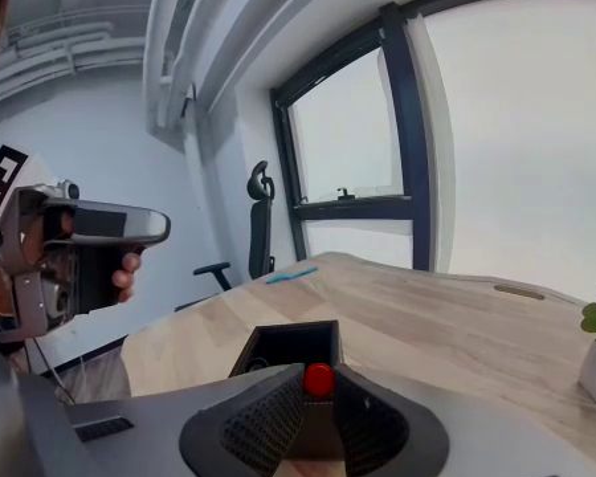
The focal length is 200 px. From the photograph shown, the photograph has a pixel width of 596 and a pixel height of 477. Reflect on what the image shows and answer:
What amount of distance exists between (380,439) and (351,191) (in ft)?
3.684

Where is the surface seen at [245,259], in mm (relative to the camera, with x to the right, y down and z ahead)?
(-444, 168, 1671)

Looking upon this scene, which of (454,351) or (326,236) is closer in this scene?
(454,351)

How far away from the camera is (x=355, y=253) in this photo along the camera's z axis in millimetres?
1114

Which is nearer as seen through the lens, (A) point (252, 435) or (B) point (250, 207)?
(A) point (252, 435)

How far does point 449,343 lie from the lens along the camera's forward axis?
0.737 ft

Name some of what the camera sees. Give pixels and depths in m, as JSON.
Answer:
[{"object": "marker", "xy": [319, 379], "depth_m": 0.090}]

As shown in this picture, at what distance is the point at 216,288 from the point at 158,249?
71.4cm

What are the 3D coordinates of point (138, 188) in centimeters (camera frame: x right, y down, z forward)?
(-152.2, -51.3, 167.5)

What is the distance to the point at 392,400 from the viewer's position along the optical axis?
0.055 meters

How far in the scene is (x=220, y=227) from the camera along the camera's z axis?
1886 mm

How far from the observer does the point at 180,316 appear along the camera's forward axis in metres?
0.502

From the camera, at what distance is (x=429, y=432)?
0.115 ft

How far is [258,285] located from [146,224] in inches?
19.87

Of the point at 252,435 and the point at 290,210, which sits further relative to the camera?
the point at 290,210

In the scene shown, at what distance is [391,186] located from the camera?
0.879 meters

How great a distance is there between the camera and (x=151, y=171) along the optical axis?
1.738m

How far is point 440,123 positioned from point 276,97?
1.089 meters
